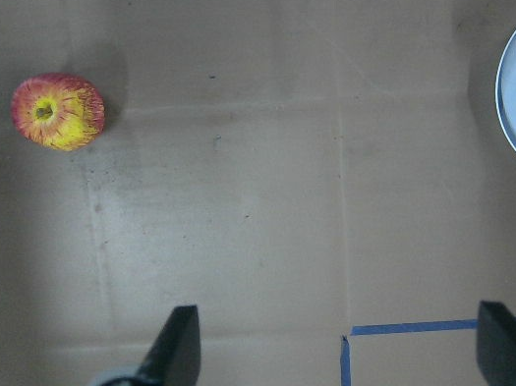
If this photo were printed on thin paper and viewed from the front, which side would the apple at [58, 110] be on, left or right?
Answer: left
If this photo were mirrored left to right, would the apple end up on the right half?
Answer: yes
